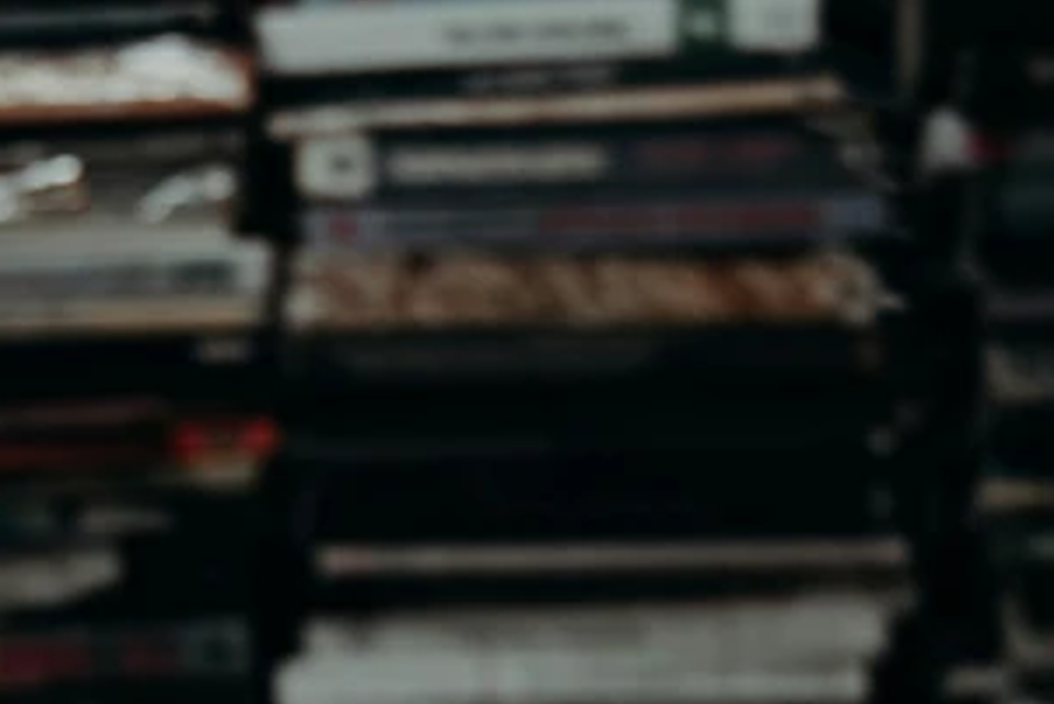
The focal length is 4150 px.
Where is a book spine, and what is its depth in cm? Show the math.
Pixel: (593, 222)
Endpoints: (306, 229), (887, 215)
Size in pixels = sqrt((887 - 306)**2 + (229 - 215)**2) = 581 px
Actual size ~ 20.9 cm
Depth = focal length * actual size / size in pixels = 4150 * 20.9 / 581 = 149.3 cm
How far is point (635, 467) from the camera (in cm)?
149.4
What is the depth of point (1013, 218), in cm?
147.1
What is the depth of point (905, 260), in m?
1.536
